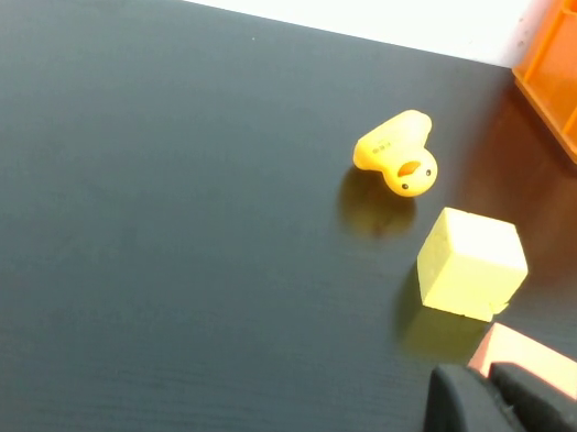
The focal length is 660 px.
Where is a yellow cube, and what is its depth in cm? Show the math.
Pixel: (472, 267)
Opposite edges: (420, 252), (523, 278)
Apparent size = √((523 − 420)² + (278 − 252)²) = 106 px
Actual size ≈ 5.4 cm
Depth = focal length × actual size ÷ apparent size = 660 × 5.4 ÷ 106 = 33.6 cm
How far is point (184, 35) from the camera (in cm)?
51.3
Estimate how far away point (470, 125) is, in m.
0.500
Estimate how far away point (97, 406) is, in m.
0.250
